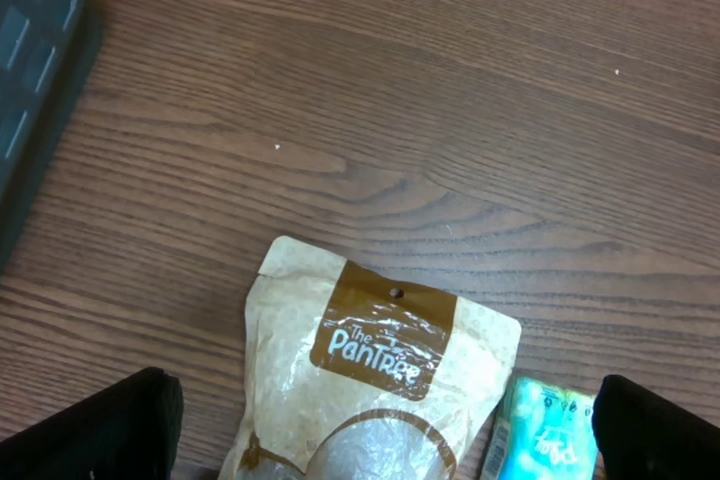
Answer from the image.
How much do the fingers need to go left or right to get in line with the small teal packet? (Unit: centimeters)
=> right by 8.6
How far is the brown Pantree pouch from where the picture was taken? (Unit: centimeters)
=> 23.0
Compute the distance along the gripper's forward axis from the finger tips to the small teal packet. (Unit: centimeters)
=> 8.7
